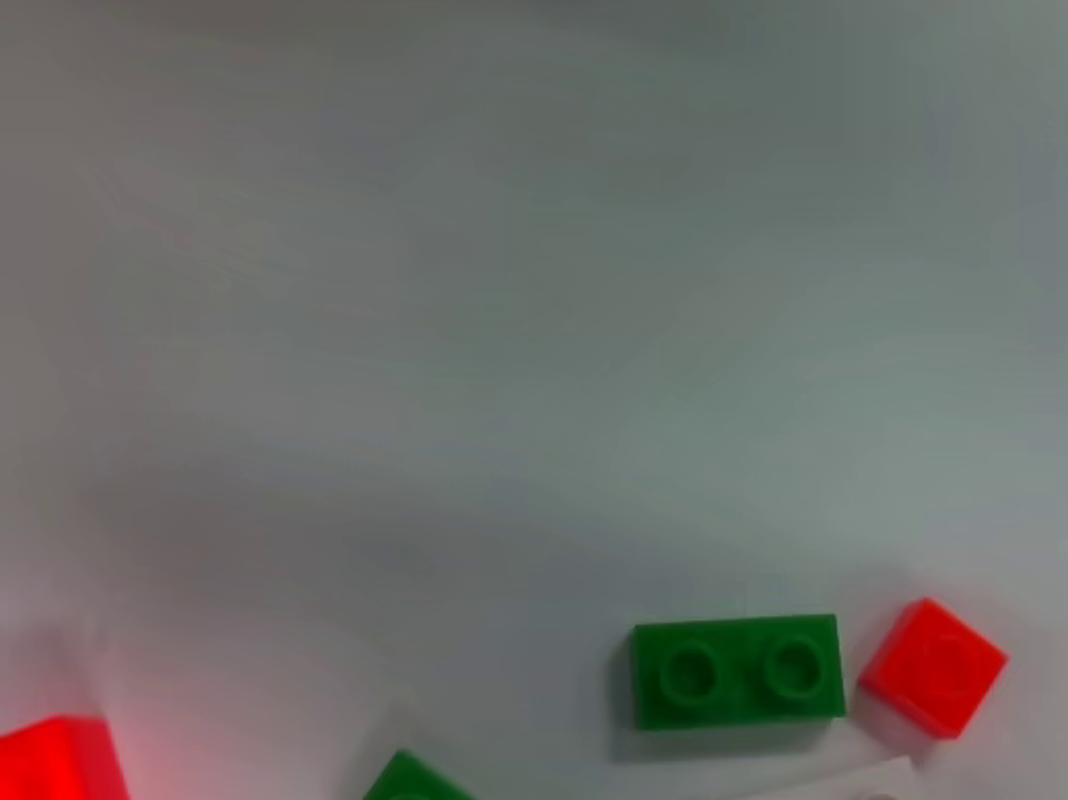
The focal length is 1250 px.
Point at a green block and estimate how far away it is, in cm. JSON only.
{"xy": [737, 673], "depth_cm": 18.7}
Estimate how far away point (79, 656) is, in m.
0.190
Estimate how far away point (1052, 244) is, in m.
0.217
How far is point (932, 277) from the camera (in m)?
0.215
